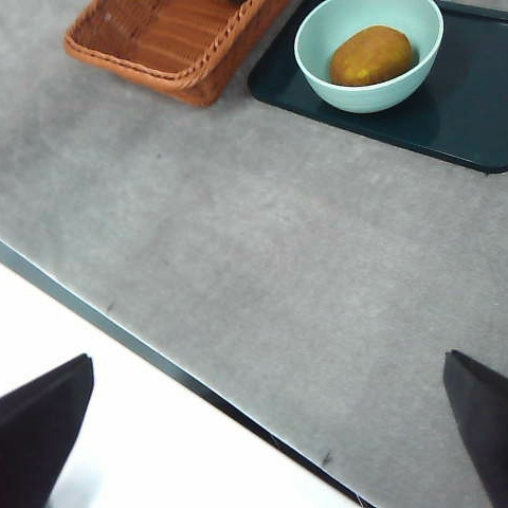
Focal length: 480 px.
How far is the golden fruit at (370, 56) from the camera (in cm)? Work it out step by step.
Real span ≈ 6.8 cm
Edges: (329, 70), (409, 43)
Span in pixels = √((409 - 329)² + (70 - 43)²) = 84 px
Depth = focal length · real span / span in pixels = 480 · 6.8 / 84 = 38.9 cm
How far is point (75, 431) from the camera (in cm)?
11.4
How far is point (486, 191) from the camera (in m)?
0.371
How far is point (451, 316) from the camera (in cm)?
33.7
